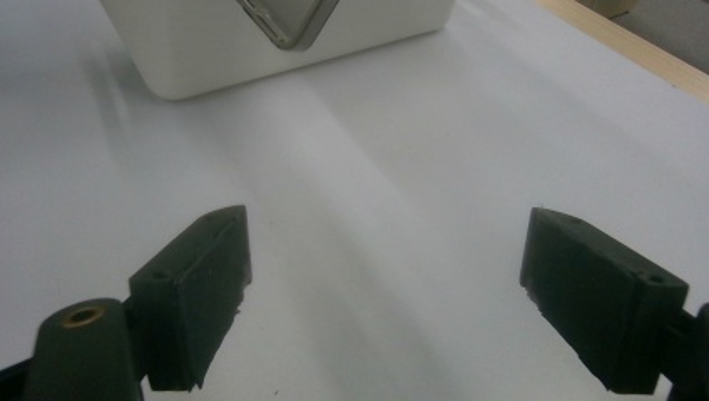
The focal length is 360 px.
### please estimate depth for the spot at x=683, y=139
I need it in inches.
10.5 inches.

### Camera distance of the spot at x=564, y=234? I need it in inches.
3.3 inches.

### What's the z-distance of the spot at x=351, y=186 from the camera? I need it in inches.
8.9 inches.

